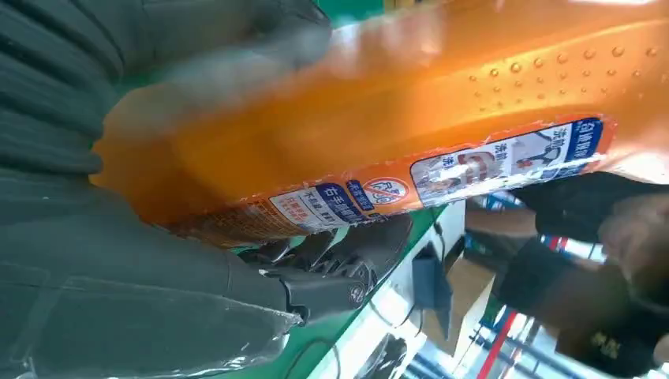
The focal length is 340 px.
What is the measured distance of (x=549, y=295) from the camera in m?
1.41

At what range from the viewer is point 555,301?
4.586 feet

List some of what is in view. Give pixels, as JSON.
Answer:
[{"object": "bottle", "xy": [442, 103]}]
